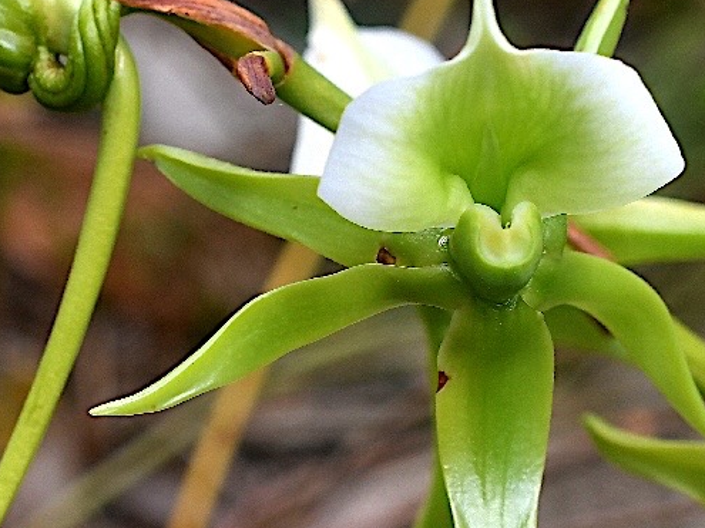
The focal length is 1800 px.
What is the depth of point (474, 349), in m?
0.155
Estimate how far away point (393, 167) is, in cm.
14.3
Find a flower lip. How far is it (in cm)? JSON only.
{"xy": [499, 131], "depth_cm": 14.8}
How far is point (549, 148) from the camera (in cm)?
14.8
